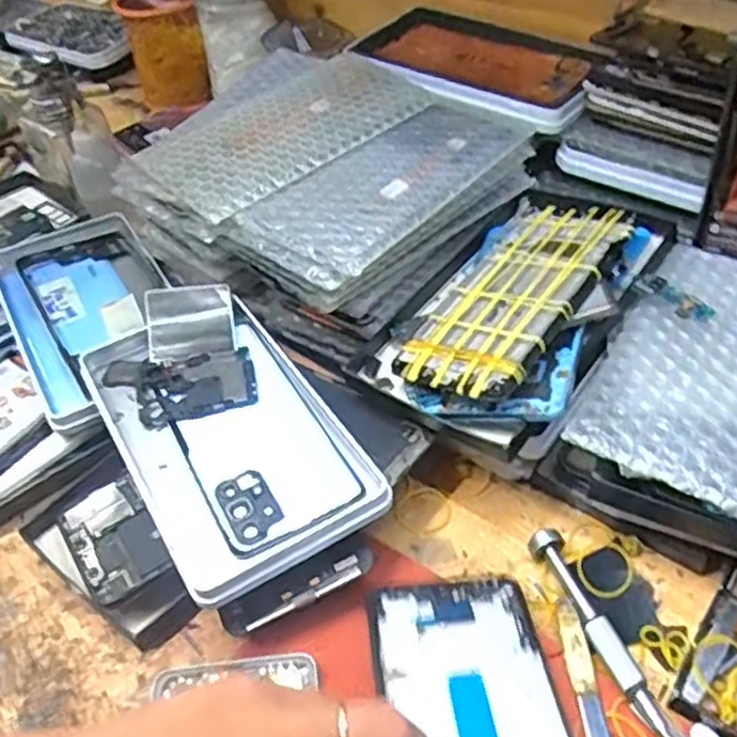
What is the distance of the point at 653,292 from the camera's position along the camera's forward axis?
39.5 cm

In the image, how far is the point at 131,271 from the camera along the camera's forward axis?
1.740ft

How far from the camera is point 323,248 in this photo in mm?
377

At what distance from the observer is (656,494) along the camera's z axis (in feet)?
1.104

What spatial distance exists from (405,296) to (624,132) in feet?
0.576

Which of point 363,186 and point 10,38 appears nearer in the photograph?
point 363,186

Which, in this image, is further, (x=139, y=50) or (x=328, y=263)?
(x=139, y=50)

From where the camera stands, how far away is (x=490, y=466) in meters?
0.408

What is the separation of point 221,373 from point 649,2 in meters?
0.354

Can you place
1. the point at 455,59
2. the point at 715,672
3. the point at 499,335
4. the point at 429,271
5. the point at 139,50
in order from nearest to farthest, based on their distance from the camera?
1. the point at 715,672
2. the point at 499,335
3. the point at 429,271
4. the point at 455,59
5. the point at 139,50

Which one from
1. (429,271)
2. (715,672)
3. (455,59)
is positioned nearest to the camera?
(715,672)

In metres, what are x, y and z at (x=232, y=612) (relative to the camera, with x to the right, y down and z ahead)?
(-0.061, 0.109, 0.334)

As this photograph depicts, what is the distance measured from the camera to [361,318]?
41.5 centimetres

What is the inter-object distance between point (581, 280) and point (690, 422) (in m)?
0.091

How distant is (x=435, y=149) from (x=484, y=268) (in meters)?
0.075

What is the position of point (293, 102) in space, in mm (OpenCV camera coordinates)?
(-46, -164, 459)

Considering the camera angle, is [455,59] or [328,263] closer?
[328,263]

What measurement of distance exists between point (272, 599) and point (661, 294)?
25.1cm

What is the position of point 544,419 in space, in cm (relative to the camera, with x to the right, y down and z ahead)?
(8.2, 2.4, 35.1)

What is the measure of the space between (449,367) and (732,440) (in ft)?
0.434

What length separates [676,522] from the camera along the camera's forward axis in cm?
34.3

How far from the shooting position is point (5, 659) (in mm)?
355

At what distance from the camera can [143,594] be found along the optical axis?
35.5cm
